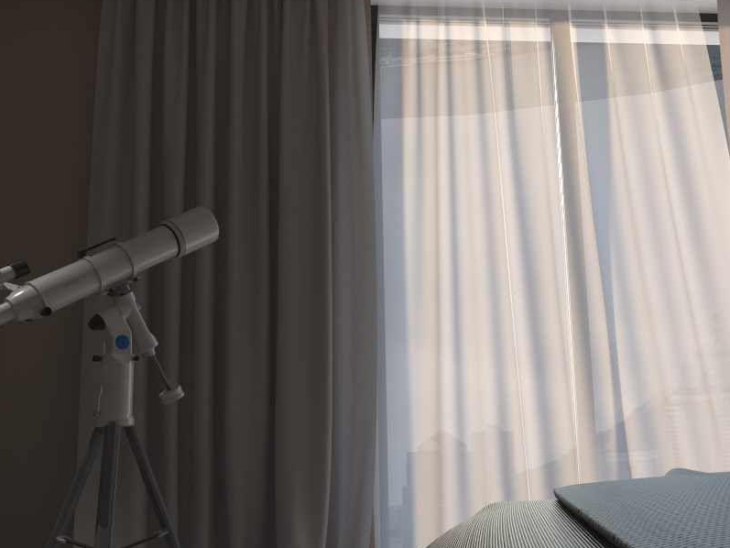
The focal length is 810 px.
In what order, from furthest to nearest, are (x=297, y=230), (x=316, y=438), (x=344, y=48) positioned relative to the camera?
1. (x=344, y=48)
2. (x=297, y=230)
3. (x=316, y=438)

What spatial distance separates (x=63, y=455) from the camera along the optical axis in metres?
2.95

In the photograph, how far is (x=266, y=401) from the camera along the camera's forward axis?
282 cm

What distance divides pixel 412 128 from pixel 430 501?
4.67 ft

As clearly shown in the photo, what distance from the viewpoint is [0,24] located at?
3.26m

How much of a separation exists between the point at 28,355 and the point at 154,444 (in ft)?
1.92

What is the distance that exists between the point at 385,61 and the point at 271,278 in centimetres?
98

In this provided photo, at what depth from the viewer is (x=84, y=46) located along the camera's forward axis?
3254 mm

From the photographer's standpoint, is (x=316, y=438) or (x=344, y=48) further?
(x=344, y=48)

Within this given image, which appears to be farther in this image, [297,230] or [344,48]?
[344,48]

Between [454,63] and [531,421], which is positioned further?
[454,63]

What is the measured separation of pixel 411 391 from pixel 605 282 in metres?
0.88

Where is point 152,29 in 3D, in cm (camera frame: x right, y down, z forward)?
(-80, -93, 316)

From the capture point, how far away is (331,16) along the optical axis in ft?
10.6

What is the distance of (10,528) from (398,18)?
7.78 ft

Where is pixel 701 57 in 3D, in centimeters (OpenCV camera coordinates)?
(139, -90, 326)

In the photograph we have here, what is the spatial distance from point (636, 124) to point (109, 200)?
2.06 meters

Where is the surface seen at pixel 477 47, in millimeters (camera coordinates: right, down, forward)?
(453, -906, 3213)

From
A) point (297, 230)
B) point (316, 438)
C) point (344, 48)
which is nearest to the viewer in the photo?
point (316, 438)

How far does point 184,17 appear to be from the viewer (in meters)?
3.16

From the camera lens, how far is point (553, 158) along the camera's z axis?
320 cm

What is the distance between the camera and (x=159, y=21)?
3226 mm

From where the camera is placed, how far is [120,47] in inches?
124
